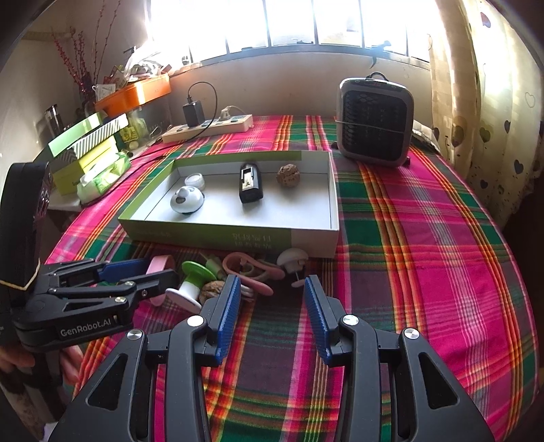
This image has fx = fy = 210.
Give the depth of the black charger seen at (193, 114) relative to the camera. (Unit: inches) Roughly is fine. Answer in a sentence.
The camera's distance to the black charger seen at (193, 114) comes out to 18 inches.

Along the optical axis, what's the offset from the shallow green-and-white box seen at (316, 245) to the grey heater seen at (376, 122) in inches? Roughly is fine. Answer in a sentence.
Along the viewing axis, the grey heater seen at (376, 122) lies beyond the shallow green-and-white box seen at (316, 245) by 3 inches.

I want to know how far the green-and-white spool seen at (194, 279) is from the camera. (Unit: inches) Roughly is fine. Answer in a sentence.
From where the picture was taken, the green-and-white spool seen at (194, 279) is about 6 inches away.

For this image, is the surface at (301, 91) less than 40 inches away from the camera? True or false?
true

